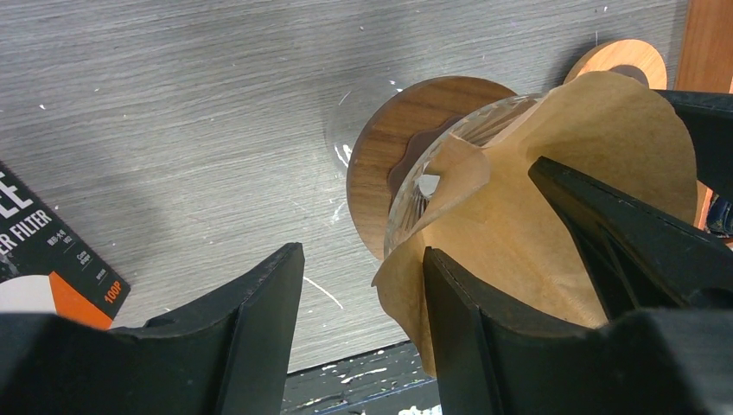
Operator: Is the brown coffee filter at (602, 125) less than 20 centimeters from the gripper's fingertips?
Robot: yes
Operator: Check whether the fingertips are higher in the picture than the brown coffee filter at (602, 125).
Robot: no
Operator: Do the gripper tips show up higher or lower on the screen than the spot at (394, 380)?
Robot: higher
